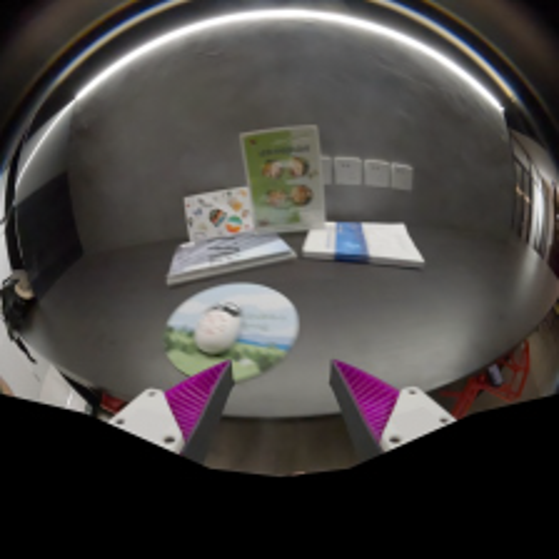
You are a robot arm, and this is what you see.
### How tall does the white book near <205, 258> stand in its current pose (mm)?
approximately 24mm

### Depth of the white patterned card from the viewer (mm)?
approximately 659mm

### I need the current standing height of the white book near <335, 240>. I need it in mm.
approximately 31mm

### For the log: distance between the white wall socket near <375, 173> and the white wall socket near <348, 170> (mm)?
approximately 99mm

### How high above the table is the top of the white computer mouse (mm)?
approximately 41mm

